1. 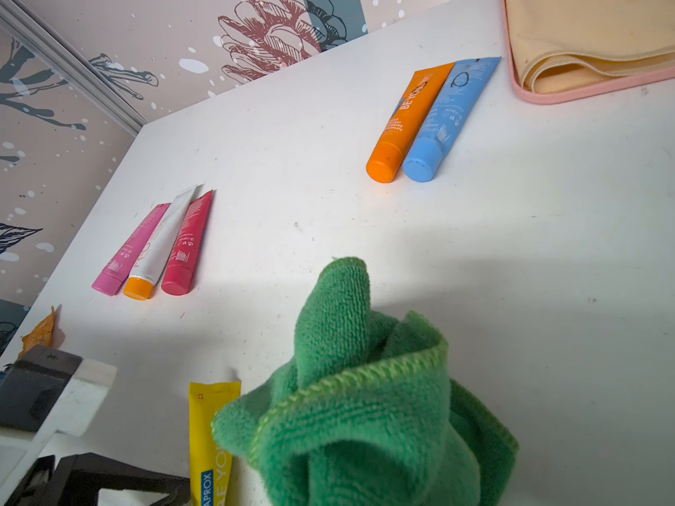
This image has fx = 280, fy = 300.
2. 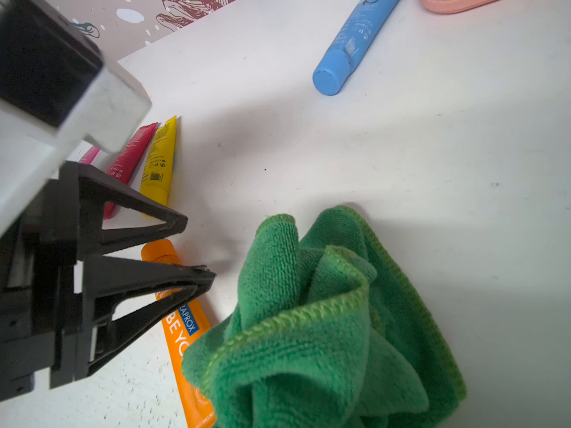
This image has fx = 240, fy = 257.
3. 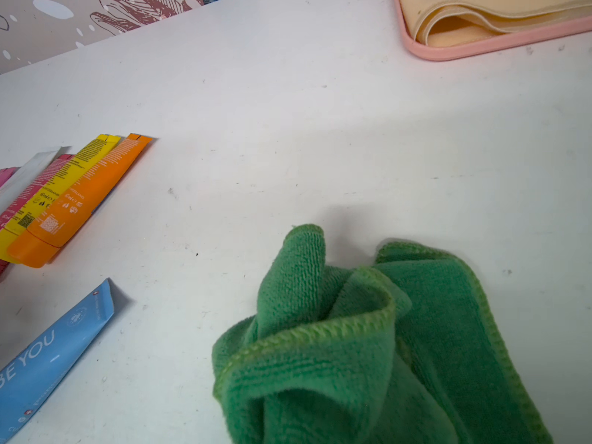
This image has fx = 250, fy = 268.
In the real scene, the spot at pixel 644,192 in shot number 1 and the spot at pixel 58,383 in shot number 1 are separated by 35.1 centimeters, point to point.
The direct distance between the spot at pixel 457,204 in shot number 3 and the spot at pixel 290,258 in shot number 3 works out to 10.4 centimeters.
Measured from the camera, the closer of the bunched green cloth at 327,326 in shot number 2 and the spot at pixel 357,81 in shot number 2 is the bunched green cloth at 327,326 in shot number 2.
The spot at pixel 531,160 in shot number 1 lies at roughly 20.0 centimeters from the camera.
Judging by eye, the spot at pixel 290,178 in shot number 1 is 29.7 centimeters from the camera.
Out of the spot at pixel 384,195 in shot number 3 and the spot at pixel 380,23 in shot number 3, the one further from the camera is the spot at pixel 380,23 in shot number 3.
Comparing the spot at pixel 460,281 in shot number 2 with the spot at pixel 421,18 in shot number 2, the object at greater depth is the spot at pixel 421,18 in shot number 2.
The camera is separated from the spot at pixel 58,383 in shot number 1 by 15.8 centimeters.
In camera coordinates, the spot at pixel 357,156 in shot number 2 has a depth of 17.0 centimeters.
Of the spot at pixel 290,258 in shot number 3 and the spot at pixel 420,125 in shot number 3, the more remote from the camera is the spot at pixel 420,125 in shot number 3.
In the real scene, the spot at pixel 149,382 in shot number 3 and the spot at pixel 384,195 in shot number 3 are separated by 17.9 centimeters, point to point.
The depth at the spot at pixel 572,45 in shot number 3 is 15.3 centimeters.
